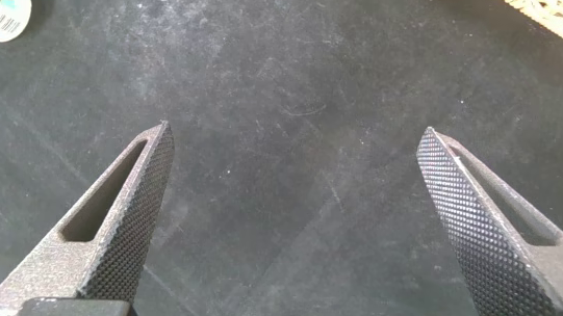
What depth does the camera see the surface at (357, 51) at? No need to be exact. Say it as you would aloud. Twenty-six centimetres
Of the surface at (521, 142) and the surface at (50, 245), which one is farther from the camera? The surface at (521, 142)
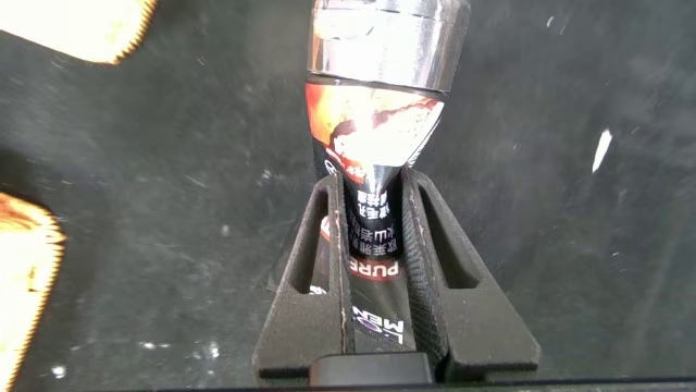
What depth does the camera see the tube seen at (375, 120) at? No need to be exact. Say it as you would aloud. Nine centimetres
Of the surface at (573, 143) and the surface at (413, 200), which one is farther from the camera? The surface at (573, 143)
